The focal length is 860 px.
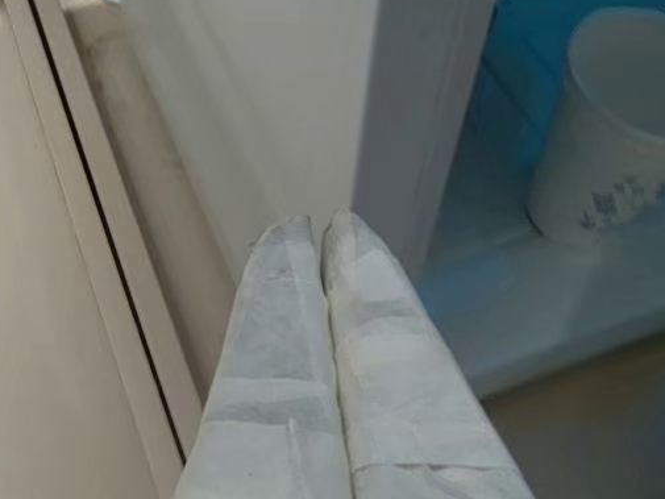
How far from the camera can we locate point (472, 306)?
1.380ft

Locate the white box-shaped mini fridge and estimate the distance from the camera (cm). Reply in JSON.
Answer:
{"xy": [244, 1], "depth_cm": 26.4}

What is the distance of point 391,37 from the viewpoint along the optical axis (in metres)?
0.180

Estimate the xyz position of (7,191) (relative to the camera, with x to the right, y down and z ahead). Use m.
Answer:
(-0.201, -0.036, 0.511)

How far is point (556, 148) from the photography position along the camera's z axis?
15.60 inches

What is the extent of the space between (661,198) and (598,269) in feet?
0.201

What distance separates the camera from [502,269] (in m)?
0.435

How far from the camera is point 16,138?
53.7 centimetres

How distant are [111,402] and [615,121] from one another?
0.895 feet

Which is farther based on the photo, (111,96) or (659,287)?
(111,96)

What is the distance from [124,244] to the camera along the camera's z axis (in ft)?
1.549

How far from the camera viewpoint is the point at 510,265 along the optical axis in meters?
0.436

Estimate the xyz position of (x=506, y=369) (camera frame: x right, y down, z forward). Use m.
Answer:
(0.080, 0.056, 0.407)

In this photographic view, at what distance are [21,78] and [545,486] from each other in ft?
1.366

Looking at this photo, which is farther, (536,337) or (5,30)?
(5,30)

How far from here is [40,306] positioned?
1.523 feet

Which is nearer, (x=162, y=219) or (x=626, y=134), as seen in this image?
(x=626, y=134)

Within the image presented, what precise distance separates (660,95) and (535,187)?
72mm
